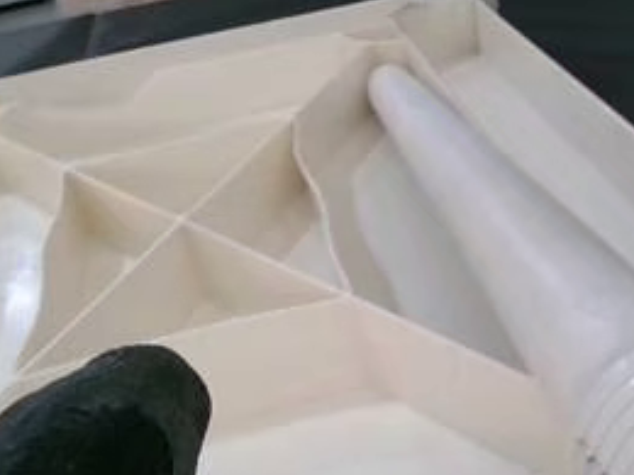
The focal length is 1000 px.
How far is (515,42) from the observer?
473mm

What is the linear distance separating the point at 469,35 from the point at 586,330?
0.350 meters

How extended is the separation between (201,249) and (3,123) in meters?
0.216

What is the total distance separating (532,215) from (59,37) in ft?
1.824

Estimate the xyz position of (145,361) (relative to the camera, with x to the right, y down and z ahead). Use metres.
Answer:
(-0.016, 0.012, 0.096)

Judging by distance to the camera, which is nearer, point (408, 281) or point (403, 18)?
point (408, 281)

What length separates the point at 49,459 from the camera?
7.8 centimetres

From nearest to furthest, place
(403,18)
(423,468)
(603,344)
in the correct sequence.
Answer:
(603,344), (423,468), (403,18)

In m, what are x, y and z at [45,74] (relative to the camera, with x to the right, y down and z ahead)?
(-0.140, -0.085, 0.552)

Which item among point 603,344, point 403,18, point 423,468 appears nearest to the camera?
point 603,344

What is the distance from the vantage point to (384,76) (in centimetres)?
45.7

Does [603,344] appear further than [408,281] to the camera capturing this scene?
No

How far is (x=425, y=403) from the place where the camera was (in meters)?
0.272

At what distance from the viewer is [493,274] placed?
25.0cm

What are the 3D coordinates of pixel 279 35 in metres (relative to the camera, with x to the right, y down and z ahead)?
(-0.019, -0.107, 0.546)

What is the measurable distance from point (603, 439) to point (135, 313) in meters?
0.181

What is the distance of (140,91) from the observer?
0.527 meters

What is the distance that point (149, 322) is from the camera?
316 millimetres

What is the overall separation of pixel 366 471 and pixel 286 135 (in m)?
0.176

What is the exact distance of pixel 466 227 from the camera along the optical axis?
0.927 feet

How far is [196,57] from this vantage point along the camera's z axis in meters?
0.543

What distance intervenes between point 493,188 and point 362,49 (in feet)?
0.732

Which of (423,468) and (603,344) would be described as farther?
(423,468)
